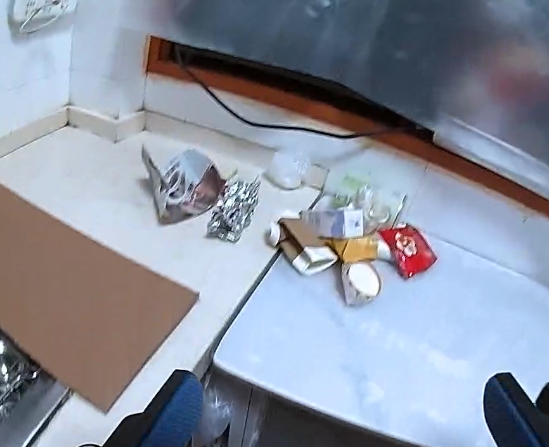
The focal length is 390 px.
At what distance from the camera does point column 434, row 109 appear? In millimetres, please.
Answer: 529 millimetres
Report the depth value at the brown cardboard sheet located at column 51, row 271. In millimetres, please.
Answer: 416 millimetres
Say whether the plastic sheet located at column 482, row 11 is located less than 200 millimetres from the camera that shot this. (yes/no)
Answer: no
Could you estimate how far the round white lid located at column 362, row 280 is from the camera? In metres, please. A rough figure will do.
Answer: 0.47 metres
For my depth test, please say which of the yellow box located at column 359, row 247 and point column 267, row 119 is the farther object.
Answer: point column 267, row 119
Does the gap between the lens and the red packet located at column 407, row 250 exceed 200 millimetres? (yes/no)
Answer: yes
